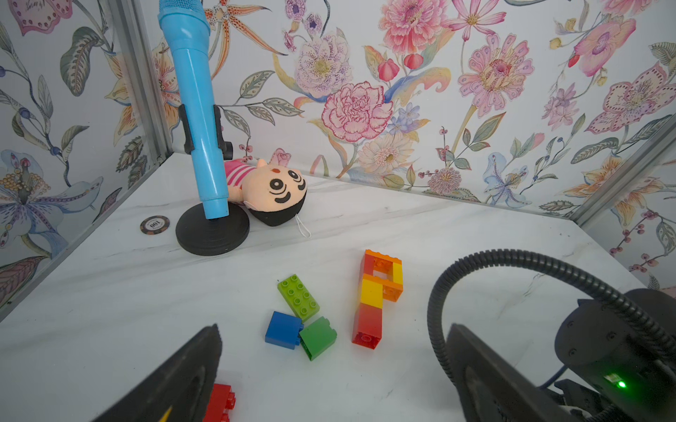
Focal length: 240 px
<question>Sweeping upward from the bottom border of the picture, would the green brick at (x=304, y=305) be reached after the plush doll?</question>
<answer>no</answer>
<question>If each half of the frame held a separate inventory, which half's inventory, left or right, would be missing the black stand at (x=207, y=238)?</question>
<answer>right</answer>
